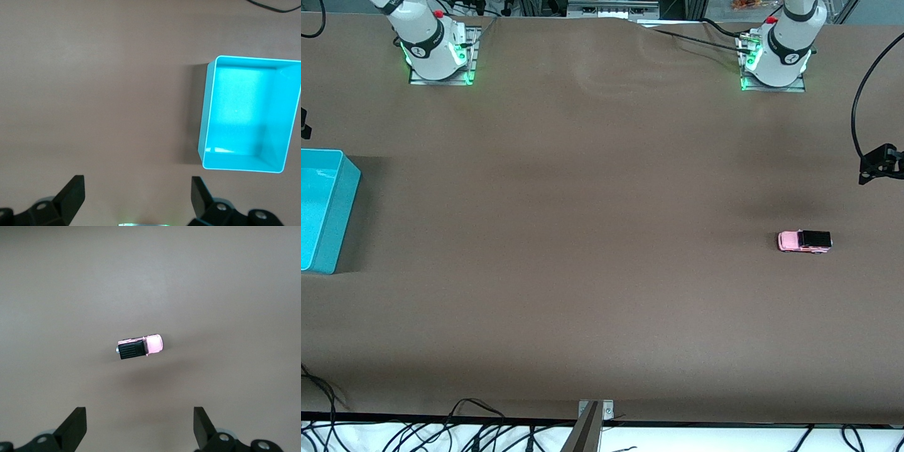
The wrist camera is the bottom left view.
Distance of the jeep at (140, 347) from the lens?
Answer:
Estimated at 50.0 centimeters.
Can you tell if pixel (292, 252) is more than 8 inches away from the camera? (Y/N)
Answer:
Y
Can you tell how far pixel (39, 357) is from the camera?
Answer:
It's roughly 54.9 centimeters from the lens.
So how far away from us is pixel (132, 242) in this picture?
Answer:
About 49.6 centimeters.
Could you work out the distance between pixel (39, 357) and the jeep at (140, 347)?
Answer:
roughly 31.6 centimeters
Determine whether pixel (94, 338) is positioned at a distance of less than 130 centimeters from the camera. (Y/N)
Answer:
Y
